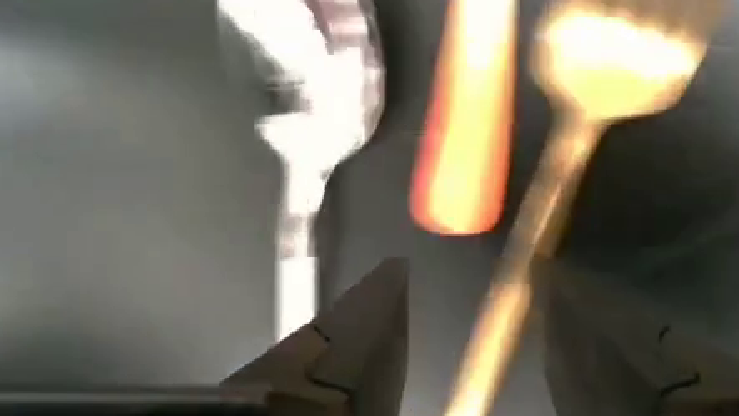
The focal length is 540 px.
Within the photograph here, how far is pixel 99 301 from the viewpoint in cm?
18.5

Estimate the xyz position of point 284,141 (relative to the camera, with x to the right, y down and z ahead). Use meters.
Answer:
(-0.020, -0.016, 0.128)

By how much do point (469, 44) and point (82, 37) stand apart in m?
0.120

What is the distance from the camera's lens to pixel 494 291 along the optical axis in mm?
125

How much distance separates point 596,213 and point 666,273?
0.019 meters

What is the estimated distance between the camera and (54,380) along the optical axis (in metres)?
0.205

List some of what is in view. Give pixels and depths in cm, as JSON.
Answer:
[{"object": "slim gold metal fork", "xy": [583, 134], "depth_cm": 10.8}]

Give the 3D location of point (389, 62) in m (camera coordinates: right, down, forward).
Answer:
(0.005, -0.034, 0.124)

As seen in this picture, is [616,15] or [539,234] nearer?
[616,15]

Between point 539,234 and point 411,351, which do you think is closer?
point 539,234

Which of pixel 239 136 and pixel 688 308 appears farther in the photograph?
pixel 239 136

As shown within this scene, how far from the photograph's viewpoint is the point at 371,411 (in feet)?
0.227

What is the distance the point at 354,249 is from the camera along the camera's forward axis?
139mm

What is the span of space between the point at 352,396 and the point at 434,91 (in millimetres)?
79

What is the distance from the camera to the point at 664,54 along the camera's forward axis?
0.313 ft

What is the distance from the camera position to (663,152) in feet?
0.339

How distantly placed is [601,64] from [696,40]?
18 millimetres

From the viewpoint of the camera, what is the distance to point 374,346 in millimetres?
69
